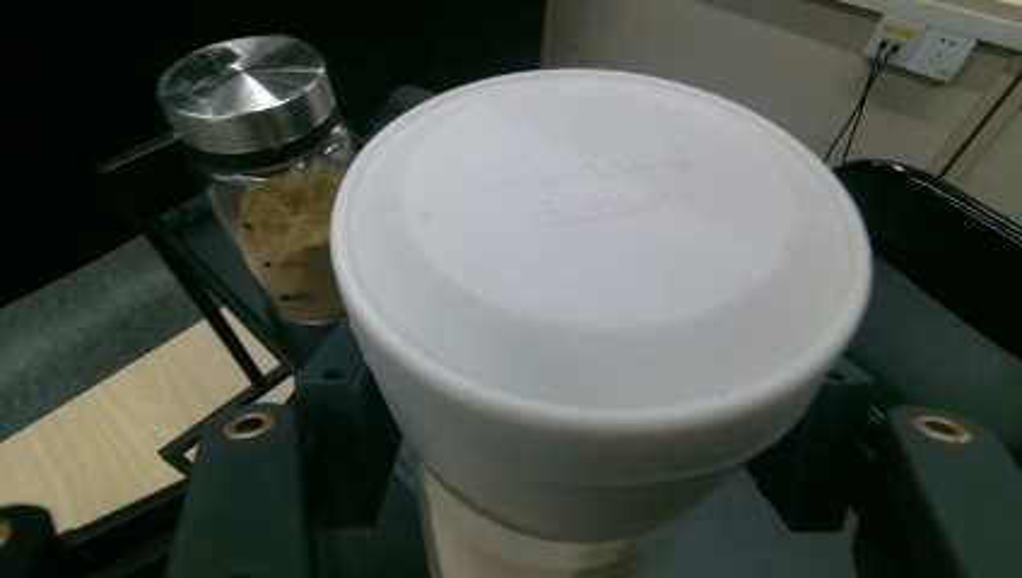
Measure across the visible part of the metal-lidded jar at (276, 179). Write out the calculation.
True size ≈ 5.8 cm
Edges: (215, 210), (353, 141)
Apparent size = sqrt((353 - 215)^2 + (210 - 141)^2) = 154 px
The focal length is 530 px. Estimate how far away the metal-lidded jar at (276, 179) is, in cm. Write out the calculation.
Distance from the camera = focal length * true size / apparent size = 530 * 5.8 / 154 = 20.0 cm
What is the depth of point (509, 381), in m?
0.05
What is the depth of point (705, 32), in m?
1.75
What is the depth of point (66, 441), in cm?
50.4
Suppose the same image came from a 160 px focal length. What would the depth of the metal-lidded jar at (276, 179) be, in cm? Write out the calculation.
Distance from the camera = focal length * true size / apparent size = 160 * 5.8 / 154 = 6.0 cm
